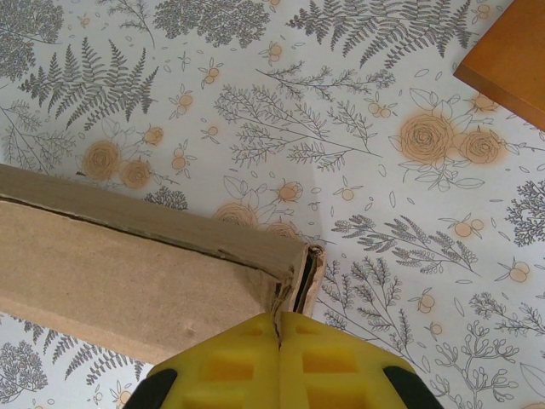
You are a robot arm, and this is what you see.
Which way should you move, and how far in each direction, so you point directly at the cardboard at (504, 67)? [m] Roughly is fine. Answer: 0.17 metres to the right and 0.06 metres up
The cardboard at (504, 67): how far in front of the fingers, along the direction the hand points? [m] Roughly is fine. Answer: 0.20 metres
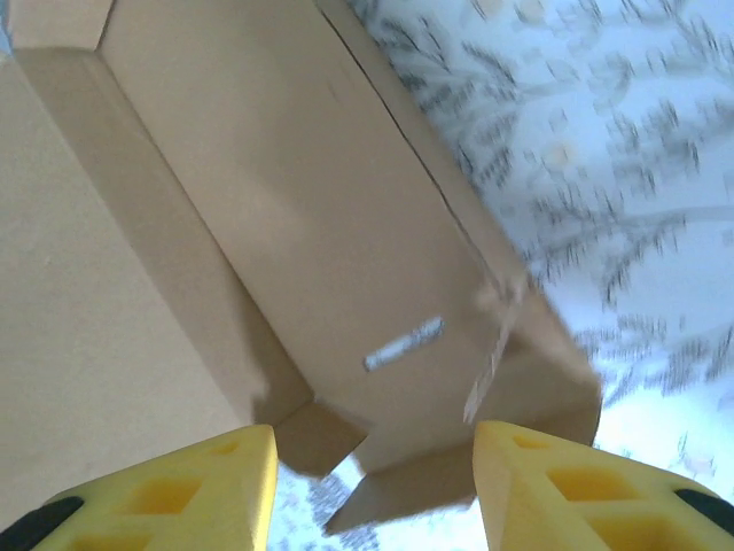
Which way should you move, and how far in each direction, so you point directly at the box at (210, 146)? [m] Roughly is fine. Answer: 0.09 metres to the left and 0.03 metres up
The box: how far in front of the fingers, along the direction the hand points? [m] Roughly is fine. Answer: 0.19 metres
